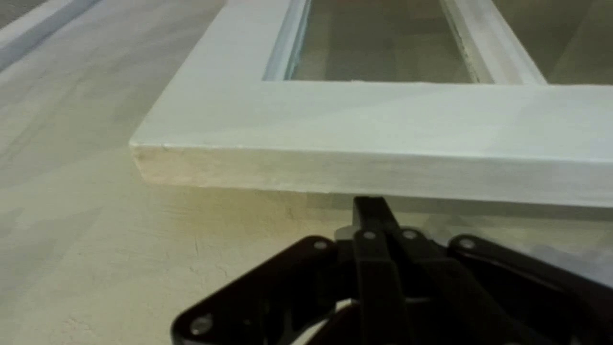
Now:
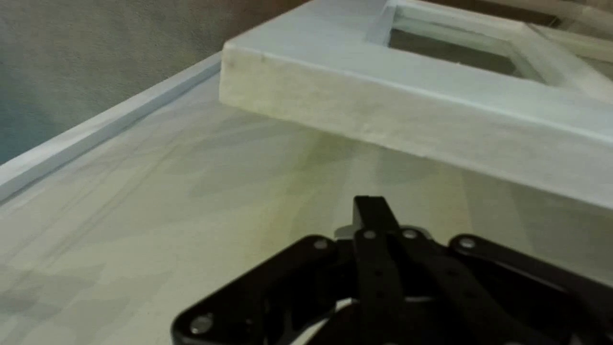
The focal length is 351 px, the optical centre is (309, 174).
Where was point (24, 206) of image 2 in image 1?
out of view
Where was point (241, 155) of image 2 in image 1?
[171, 69]
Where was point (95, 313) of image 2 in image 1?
[17, 261]
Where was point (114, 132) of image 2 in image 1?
[15, 55]
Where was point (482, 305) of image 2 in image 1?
on the gripper
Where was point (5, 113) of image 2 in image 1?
out of view
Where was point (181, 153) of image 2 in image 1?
[100, 72]
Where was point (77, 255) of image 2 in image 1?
out of view
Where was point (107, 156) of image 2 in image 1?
[10, 85]
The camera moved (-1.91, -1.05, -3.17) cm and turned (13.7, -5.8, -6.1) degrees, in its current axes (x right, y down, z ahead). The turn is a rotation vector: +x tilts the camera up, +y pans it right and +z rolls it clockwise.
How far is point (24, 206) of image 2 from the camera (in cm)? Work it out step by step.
Match in image 1: out of view, so can't triangulate
Depth ≈ 45.5 cm
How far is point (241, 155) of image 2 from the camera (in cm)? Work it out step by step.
Match in image 1: (171, 69)
Lens distortion: small
Corrected for the turn = (171, 69) rotated by (-13.7, 5.8, 6.1) degrees = (222, 147)
Disparity in x = 222 - 241 = -19 px
Pixels from centre = 222 - 309 = -87 px
Depth = (focal length · move right - pixels from centre · move ahead) / disparity = (351 · (-1.91) - (-87) · (-3.17)) / (-19) = (-670.41 - 275.79) / (-19) = -946.2 / (-19) = 49.8 cm
